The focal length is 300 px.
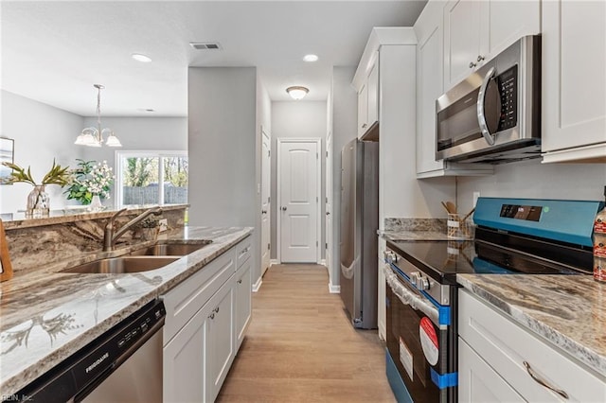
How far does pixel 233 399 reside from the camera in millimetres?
1737

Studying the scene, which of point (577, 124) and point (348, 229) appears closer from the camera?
point (577, 124)

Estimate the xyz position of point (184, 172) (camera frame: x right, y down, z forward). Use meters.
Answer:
(-2.65, -0.64, 6.59)

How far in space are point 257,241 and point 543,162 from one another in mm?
3205

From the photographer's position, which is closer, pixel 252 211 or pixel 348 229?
pixel 348 229

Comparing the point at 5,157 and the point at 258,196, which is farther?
the point at 5,157

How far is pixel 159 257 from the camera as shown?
5.13 ft

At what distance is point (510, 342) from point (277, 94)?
181 inches

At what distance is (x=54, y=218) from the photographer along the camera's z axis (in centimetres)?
128

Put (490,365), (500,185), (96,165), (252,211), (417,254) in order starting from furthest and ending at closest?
(96,165) > (252,211) > (500,185) > (417,254) > (490,365)

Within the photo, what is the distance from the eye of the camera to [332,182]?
3.80 meters

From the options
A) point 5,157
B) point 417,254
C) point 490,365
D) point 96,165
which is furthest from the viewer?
point 96,165

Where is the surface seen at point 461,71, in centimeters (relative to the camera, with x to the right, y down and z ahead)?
(87, -72, 163)

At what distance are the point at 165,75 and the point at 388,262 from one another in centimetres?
398

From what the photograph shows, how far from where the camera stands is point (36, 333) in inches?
24.8

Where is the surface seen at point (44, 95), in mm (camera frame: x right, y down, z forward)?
(-4379, -1801, 5000)

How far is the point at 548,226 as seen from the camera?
129 centimetres

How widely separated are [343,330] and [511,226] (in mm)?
1681

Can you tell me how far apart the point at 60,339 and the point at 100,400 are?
208 mm

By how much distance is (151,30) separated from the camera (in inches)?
117

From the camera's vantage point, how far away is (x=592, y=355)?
1.82ft

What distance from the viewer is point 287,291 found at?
369 centimetres

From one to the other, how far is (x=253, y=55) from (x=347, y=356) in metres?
3.24
